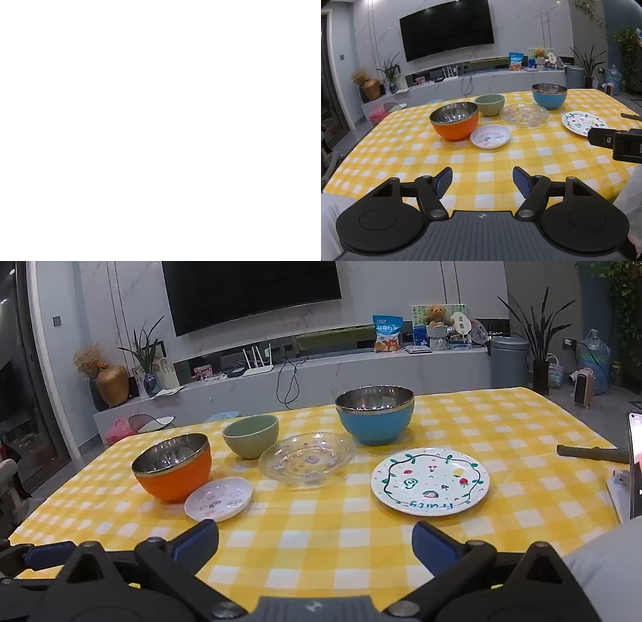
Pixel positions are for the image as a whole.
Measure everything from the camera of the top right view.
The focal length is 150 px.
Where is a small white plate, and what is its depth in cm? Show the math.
Location: (490, 136)
Edge pixels: (470, 136), (510, 136)
Size in the image = 510 - 470 = 40 px
Actual size ~ 9.6 cm
Distance = focal length * actual size / size in the image = 150 * 9.6 / 40 = 36.0 cm
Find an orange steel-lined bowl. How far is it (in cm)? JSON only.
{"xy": [454, 123], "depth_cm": 32.1}
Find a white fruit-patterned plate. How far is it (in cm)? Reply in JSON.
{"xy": [584, 123], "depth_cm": 35.6}
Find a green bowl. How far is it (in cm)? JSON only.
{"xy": [490, 104], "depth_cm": 42.7}
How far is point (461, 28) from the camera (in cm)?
149.8
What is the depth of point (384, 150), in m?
0.38
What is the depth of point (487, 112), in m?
0.45
